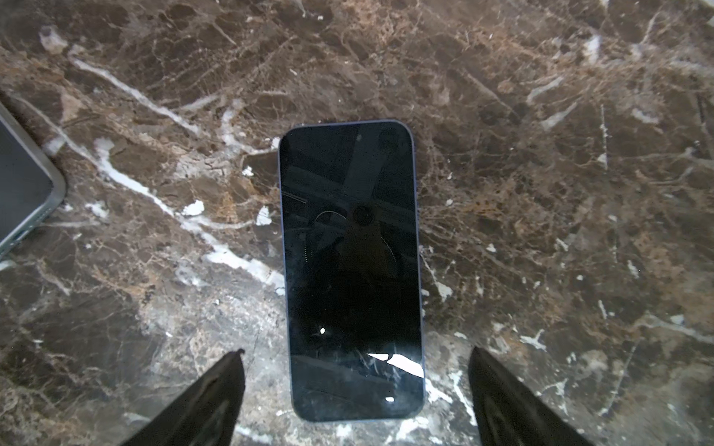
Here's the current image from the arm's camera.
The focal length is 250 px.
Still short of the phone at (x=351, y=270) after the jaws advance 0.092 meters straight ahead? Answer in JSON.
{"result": false}
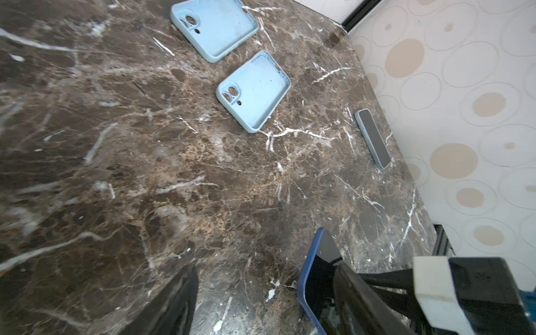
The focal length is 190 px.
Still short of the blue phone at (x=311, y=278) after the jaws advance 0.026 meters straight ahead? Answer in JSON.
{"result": true}
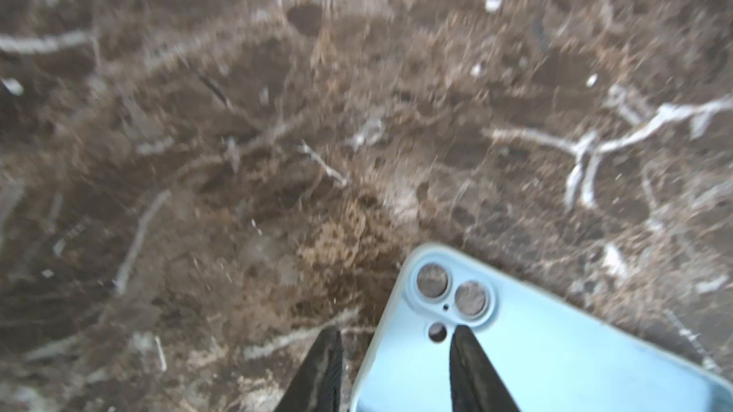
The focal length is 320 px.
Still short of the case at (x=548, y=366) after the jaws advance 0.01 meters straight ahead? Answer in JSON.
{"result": true}
